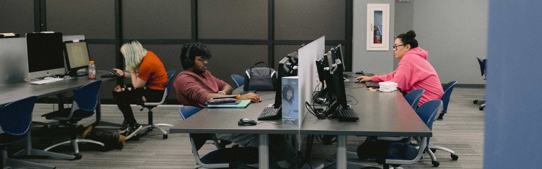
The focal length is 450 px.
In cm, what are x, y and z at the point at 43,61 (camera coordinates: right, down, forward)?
(-235, -24, 461)

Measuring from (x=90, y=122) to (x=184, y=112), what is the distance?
3.23m

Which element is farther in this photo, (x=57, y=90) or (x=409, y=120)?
(x=57, y=90)

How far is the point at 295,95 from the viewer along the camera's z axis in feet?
8.30

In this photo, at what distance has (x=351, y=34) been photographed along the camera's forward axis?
6656 millimetres

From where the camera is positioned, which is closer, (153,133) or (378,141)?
(378,141)

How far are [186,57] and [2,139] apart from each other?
145 cm

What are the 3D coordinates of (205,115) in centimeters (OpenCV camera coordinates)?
(-42, 20, 288)

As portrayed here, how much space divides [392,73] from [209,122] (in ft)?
8.77

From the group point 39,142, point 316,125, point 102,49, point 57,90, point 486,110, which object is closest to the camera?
point 486,110

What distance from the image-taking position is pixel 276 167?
325cm

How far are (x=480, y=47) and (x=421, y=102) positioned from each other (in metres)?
5.55

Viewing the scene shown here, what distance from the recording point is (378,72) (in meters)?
6.49

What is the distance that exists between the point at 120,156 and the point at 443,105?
3.01 meters

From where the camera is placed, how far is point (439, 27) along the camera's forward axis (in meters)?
8.73

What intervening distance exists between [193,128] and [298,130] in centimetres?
58

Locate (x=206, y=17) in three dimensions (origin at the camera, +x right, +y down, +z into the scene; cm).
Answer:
(-97, -102, 672)

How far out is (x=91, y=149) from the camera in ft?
14.4

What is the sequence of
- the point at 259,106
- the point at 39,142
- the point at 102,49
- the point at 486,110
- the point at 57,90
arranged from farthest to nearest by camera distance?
the point at 102,49, the point at 39,142, the point at 57,90, the point at 259,106, the point at 486,110

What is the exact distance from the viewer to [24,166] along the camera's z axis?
362 cm

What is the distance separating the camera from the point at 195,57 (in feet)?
11.8

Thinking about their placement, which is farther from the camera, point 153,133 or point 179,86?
point 153,133

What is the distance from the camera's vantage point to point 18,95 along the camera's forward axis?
3650mm
